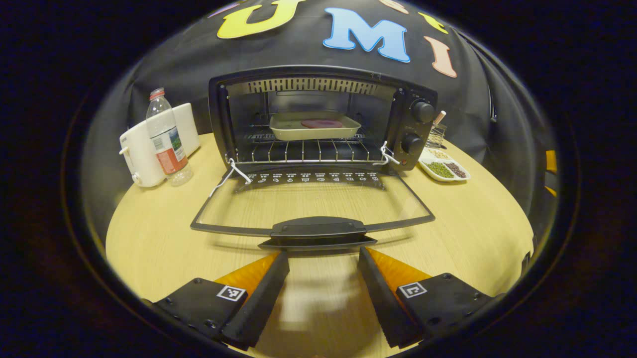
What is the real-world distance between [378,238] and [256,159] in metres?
0.236

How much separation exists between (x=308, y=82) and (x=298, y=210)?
20.4 centimetres

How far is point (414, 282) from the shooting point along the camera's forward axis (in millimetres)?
63

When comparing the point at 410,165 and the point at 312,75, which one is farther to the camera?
the point at 410,165

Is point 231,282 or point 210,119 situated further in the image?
point 210,119

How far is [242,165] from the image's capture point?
0.250 metres

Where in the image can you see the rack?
[303,151]

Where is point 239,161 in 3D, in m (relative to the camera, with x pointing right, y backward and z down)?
(-0.137, -0.250, -0.040)

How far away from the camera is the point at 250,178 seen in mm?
248

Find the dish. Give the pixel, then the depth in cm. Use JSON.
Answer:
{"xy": [442, 169], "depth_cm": 29.5}

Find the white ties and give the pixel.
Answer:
(234, 168)

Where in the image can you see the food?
(321, 123)

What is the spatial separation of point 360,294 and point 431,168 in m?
0.330

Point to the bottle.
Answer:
(166, 139)

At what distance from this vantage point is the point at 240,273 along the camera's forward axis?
0.091 metres

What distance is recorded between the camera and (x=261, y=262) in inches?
4.49

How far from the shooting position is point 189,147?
334 millimetres

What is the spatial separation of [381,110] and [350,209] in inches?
7.82

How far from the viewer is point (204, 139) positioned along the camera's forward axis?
0.444 metres

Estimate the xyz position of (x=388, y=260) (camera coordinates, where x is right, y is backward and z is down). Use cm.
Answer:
(5.9, -10.9, 7.4)

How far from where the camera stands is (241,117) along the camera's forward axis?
0.247m

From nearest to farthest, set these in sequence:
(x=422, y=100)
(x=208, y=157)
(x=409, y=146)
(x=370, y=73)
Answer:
(x=370, y=73) < (x=422, y=100) < (x=409, y=146) < (x=208, y=157)
